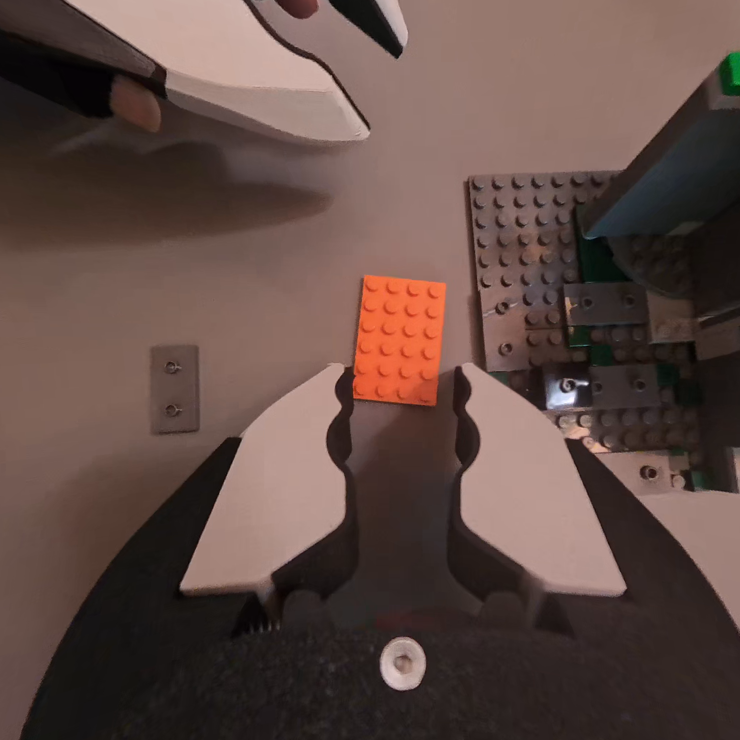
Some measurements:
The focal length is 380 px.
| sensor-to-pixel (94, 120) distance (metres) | 0.173 |
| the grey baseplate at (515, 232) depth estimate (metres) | 0.152 |
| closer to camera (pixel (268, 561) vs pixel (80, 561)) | pixel (268, 561) |
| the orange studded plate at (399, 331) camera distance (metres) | 0.148 |
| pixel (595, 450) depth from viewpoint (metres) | 0.136 |
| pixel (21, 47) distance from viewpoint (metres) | 0.095 |
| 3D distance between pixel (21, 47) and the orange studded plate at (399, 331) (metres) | 0.115 |
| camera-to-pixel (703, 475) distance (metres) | 0.128 |
